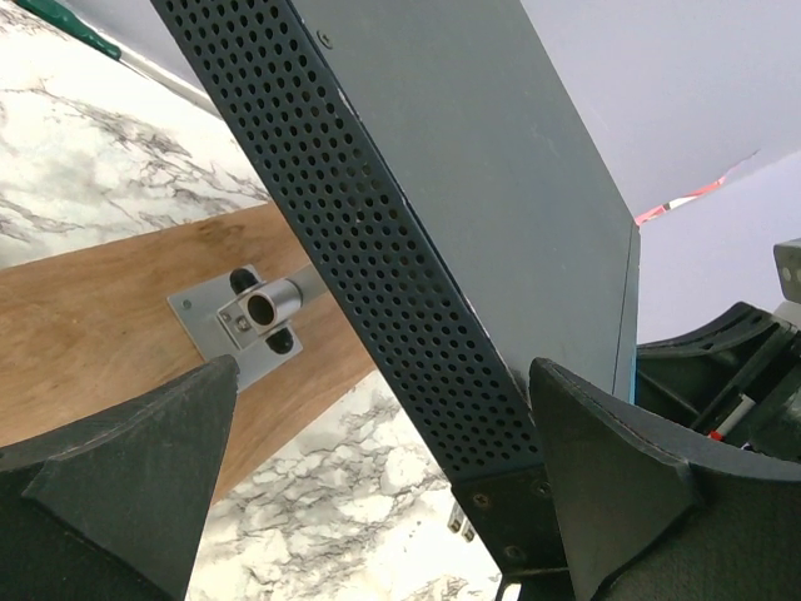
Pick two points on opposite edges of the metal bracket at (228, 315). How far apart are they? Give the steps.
Actual size ≈ 9.9 cm
Edges: (206, 282), (267, 372)
Size in the image = √((267 - 206)² + (372 - 282)²) = 109 px
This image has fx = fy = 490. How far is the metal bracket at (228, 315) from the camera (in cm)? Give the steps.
Depth = focal length × actual size / size in the image = 490 × 9.9 / 109 = 44.5 cm
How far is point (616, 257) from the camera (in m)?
0.36
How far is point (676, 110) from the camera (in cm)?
67.0
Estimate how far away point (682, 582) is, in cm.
7.2
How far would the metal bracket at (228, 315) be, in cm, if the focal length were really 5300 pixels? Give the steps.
Depth = focal length × actual size / size in the image = 5300 × 9.9 / 109 = 481.4 cm
